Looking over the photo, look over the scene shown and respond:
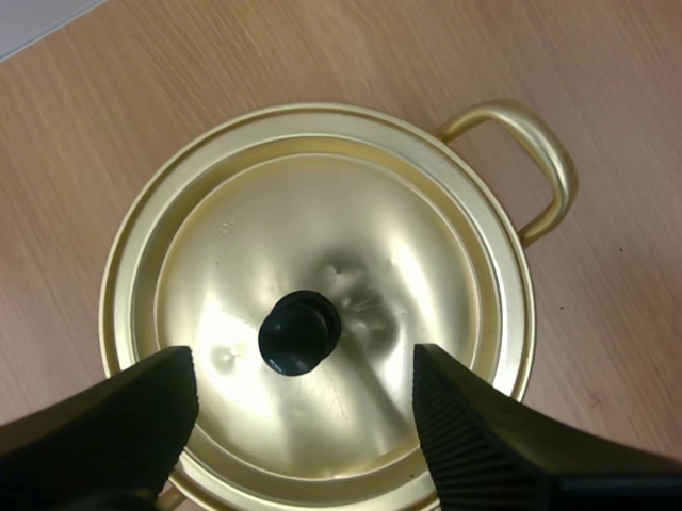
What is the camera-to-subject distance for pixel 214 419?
0.171m

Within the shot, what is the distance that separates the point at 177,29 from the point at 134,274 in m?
0.153

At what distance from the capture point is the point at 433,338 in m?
0.165

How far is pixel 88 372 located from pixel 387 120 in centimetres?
22.1

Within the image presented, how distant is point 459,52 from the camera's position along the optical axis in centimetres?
22.4

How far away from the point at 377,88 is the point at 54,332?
23.4 centimetres

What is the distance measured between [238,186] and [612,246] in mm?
194

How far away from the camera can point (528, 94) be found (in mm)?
222

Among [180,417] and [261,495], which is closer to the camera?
[180,417]

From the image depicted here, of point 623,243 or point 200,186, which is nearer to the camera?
point 200,186

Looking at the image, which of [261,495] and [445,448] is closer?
[445,448]

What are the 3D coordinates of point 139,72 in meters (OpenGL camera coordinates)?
(-0.120, 0.105, -0.236)

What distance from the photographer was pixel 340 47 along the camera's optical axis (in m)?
0.228

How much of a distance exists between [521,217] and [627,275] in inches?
2.51

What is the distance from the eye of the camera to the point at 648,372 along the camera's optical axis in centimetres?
21.9

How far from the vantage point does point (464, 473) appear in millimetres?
81

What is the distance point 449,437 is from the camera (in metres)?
0.090

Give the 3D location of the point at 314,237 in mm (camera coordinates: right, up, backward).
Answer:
(-14, 7, -167)

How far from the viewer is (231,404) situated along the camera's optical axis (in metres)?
0.170

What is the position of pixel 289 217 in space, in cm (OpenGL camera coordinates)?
(-2.4, 1.5, -16.8)

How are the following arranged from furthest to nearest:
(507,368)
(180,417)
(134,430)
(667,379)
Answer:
1. (667,379)
2. (507,368)
3. (180,417)
4. (134,430)

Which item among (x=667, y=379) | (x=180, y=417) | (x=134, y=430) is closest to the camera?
(x=134, y=430)

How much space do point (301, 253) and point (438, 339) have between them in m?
0.065
